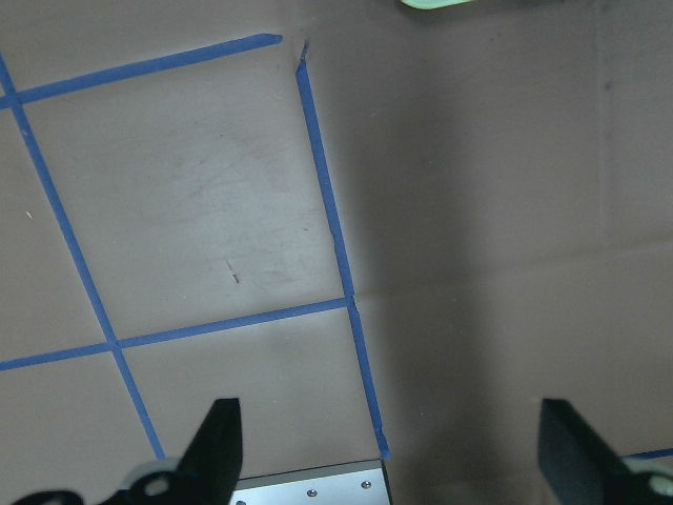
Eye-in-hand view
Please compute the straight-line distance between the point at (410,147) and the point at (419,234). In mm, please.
About 79 millimeters

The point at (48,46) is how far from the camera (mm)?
About 395 millimeters

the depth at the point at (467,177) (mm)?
About 429 millimeters

